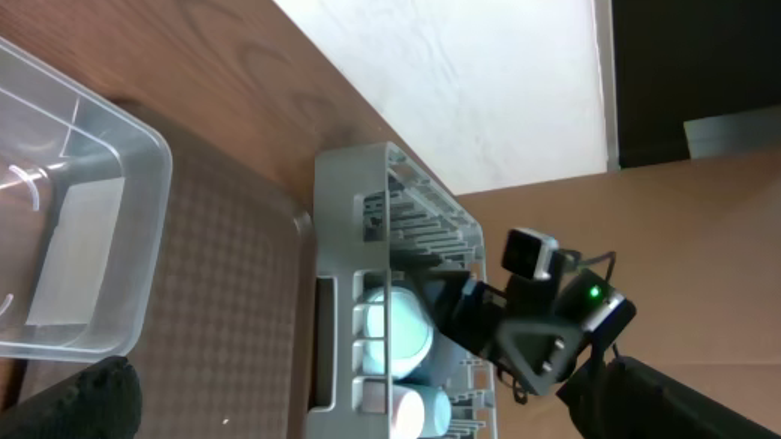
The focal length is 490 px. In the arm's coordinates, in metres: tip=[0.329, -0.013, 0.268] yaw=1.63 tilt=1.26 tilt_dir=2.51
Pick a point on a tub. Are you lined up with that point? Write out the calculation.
Tub: pixel (108, 240)
Where the gripper would land if it went straight down: left of the picture
Gap right in the picture ~ 0.089 m
Gap up in the picture ~ 0.083 m
Picture right, in the arm's axes = (cos(yaw), sin(yaw)) = (cos(1.63), sin(1.63)) = (-0.059, 0.998)
Picture up, in the arm's axes = (-sin(yaw), cos(yaw)) = (-0.998, -0.059)
Move = gap right * picture right + gap up * picture up = 0.089 * (-0.059, 0.998) + 0.083 * (-0.998, -0.059) = (-0.088, 0.084) m
New position = tip + move = (0.329, -0.013) + (-0.088, 0.084) = (0.241, 0.071) m
Distance to move = sqrt((-0.088)**2 + 0.084**2) = 0.122 m
Lined up (within 0.02 m)? 0.122 >= 0.02, so no
